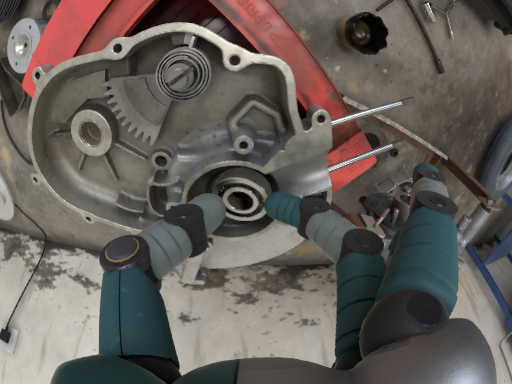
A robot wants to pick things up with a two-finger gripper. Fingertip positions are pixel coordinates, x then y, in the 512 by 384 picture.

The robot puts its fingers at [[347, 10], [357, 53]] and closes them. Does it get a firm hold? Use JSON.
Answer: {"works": true}

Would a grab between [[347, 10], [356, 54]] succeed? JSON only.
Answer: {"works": true}

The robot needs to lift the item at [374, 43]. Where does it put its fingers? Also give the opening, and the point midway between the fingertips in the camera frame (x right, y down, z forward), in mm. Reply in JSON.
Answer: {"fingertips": [[349, 10], [352, 54]], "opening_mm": 90, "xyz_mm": [181, -302, 328]}

